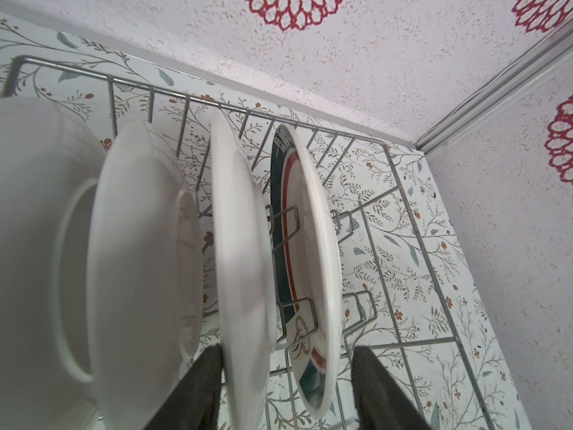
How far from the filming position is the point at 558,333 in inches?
17.01

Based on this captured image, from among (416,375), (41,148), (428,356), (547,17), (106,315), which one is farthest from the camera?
(547,17)

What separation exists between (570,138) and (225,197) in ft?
2.031

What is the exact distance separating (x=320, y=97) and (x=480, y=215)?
40.8 centimetres

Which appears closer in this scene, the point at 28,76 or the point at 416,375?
the point at 28,76

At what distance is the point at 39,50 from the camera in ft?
0.940

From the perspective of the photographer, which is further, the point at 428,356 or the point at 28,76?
the point at 428,356

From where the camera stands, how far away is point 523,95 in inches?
19.60

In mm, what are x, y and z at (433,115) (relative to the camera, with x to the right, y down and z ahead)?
(336, -213, 590)

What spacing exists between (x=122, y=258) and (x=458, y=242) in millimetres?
592

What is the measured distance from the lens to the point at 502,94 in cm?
51.0

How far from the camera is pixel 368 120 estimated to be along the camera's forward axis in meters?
0.574

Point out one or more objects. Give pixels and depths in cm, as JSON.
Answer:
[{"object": "green-banded plate", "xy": [317, 227], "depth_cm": 12.1}, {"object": "plain white plate", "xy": [240, 247], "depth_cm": 10.2}]

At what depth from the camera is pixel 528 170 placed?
1.589ft

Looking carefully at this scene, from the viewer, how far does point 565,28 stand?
0.428m

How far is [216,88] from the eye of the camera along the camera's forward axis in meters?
0.386

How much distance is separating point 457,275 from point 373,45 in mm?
408

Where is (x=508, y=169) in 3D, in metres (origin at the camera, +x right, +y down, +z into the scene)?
(0.439, -0.084, 0.513)
